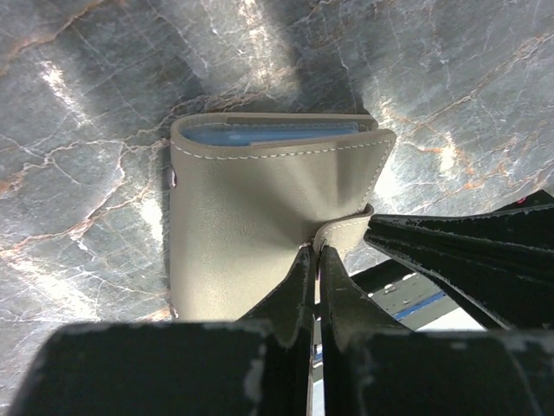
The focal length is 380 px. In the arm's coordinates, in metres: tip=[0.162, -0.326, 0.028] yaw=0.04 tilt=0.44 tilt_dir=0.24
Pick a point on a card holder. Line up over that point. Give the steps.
Card holder: at (275, 172)
Spot straight below the gripper: (296, 216)
Error right in the picture ≈ -0.013 m
Error up in the picture ≈ 0.045 m
Picture right, in the arm's axes = (cos(yaw), sin(yaw)) = (cos(0.04), sin(0.04)) = (0.999, 0.040)
Picture up, in the arm's axes = (-sin(yaw), cos(yaw)) = (-0.040, 0.999)
Move = error right × picture right + error up × picture up = -0.013 × (0.999, 0.040) + 0.045 × (-0.040, 0.999) = (-0.015, 0.044) m
New position = tip + move = (0.162, -0.326) + (-0.015, 0.044) = (0.147, -0.282) m
Length of the move = √((-0.015)² + 0.044²) = 0.046 m
Lined up before moving (within 0.02 m)? 0.046 ≥ 0.02, so no
